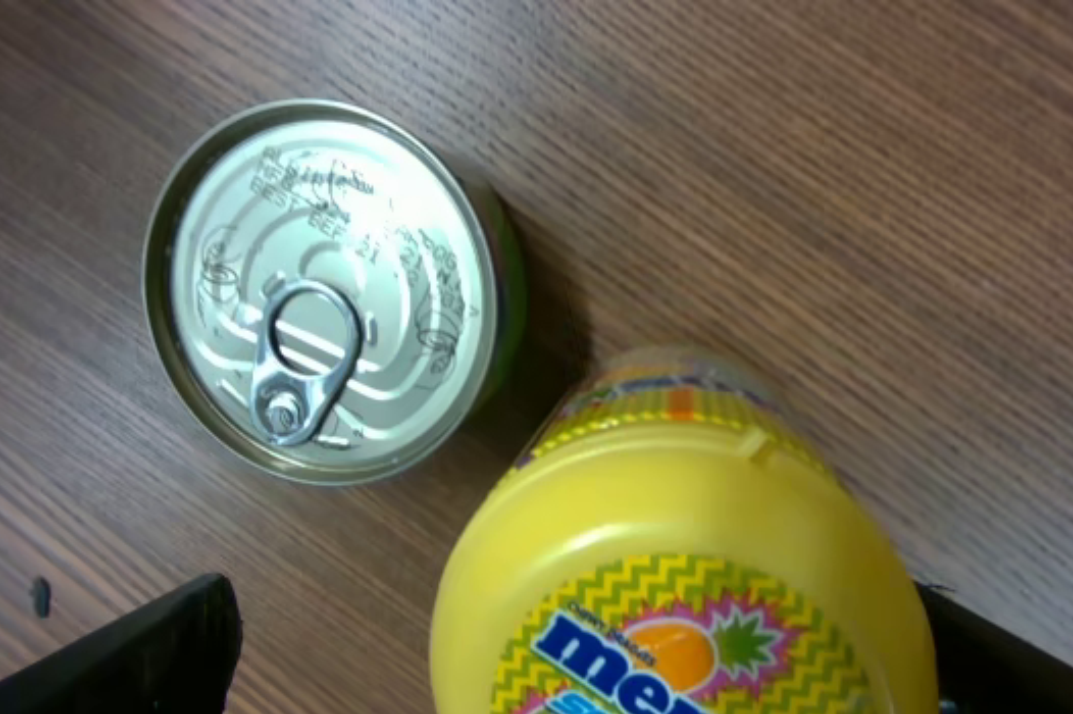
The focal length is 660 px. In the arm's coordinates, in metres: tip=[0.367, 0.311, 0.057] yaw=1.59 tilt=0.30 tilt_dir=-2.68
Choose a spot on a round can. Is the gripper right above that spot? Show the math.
Round can: at (333, 266)
Going straight down, the gripper lands at: (555, 608)
Error right in the image ≈ -0.049 m
Error up in the image ≈ 0.048 m
Image right, in the arm's axes = (cos(yaw), sin(yaw)) = (cos(1.59), sin(1.59)) = (-0.019, 1.000)
Image up, in the arm's axes = (-sin(yaw), cos(yaw)) = (-1.000, -0.019)
Move = error right · image right + error up · image up = -0.049 · (-0.019, 1.000) + 0.048 · (-1.000, -0.019) = (-0.047, -0.050) m
Goal = tip + move = (0.367, 0.311) + (-0.047, -0.050) = (0.320, 0.261) m
Length of the move = √((-0.047)² + (-0.050)²) = 0.069 m
Lined up (within 0.02 m)? 0.069 ≥ 0.02, so no
